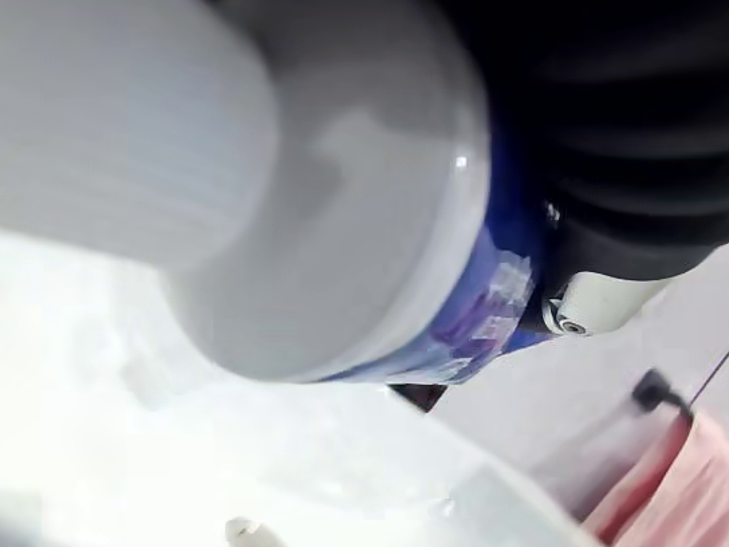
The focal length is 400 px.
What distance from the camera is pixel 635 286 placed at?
0.095 metres

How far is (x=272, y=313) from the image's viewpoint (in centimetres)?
8.6

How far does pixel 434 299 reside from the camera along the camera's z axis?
7.8 cm

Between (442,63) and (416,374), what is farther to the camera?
(416,374)

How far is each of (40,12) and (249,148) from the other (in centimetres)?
2.7

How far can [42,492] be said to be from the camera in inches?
7.68

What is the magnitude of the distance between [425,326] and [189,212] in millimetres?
47

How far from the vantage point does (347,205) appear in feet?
0.247

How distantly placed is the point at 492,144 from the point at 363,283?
0.036m

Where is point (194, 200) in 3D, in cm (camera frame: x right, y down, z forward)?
(-2.7, -1.2, 6.8)

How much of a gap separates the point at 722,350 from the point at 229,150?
0.880m

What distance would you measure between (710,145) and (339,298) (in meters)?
0.072

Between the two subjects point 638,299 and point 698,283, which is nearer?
point 638,299

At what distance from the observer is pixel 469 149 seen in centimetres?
6.8

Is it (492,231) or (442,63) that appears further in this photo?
(492,231)

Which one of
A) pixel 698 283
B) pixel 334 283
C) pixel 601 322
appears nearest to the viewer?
pixel 334 283

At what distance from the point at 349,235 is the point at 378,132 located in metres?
0.019

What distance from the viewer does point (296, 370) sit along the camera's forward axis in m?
0.086

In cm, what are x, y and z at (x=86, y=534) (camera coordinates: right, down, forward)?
(-13.1, 12.3, 19.2)

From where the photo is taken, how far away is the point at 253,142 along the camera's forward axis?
0.067 m

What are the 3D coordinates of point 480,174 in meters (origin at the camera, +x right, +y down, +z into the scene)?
(0.021, -0.017, 0.071)

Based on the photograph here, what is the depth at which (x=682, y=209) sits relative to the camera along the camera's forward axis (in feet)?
0.252

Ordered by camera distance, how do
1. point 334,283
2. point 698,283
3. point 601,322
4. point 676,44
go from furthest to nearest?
point 698,283, point 601,322, point 334,283, point 676,44
